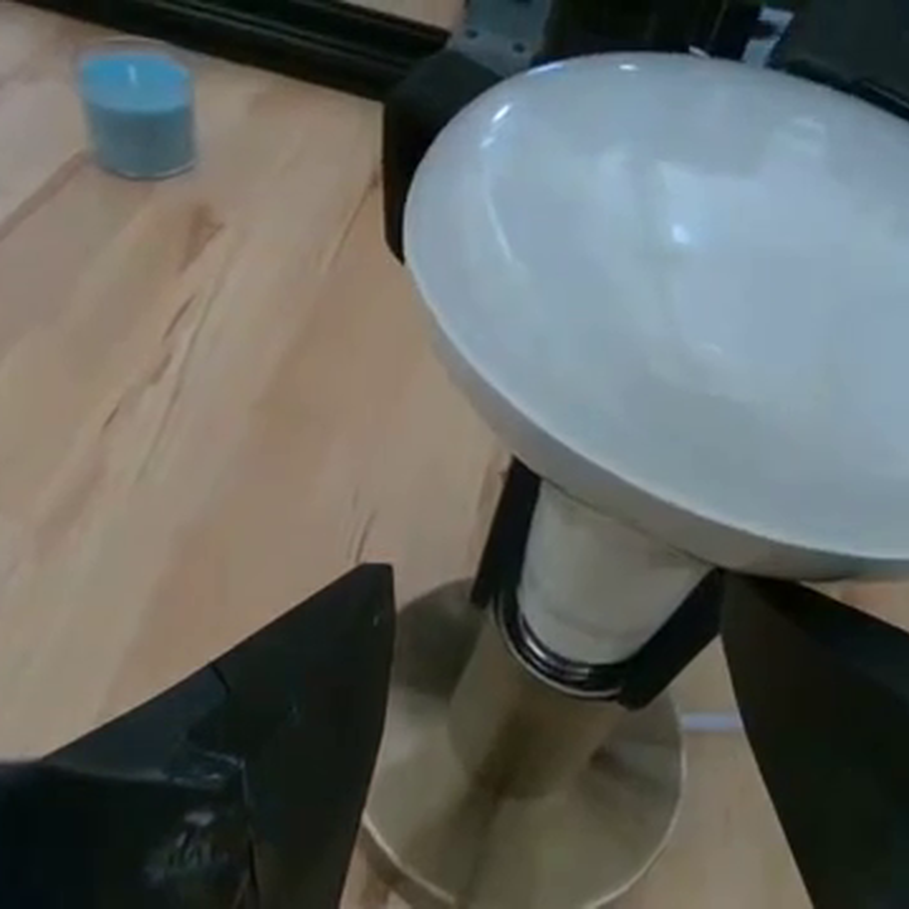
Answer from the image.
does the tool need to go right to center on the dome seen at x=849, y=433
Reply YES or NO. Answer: YES
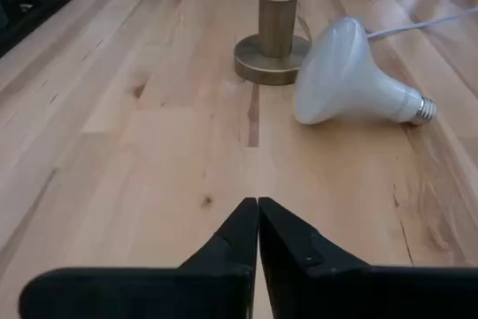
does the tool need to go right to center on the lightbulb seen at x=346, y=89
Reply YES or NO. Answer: YES
